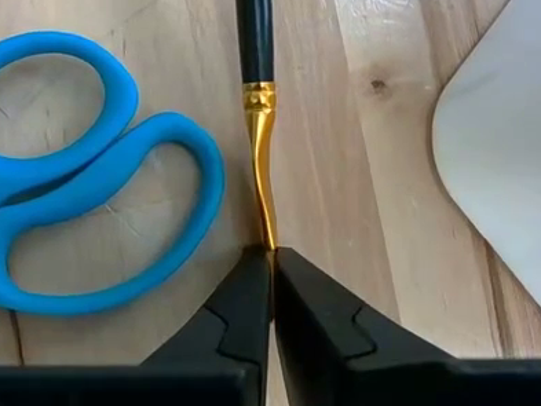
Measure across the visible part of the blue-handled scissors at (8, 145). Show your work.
Real span ≈ 5.1 cm
Edge pixels: (7, 39), (12, 309)
Apparent span = √((12 − 7)² + (309 − 39)²) = 270 px
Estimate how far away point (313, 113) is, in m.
0.118
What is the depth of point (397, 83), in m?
0.129
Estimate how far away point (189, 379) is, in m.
0.035
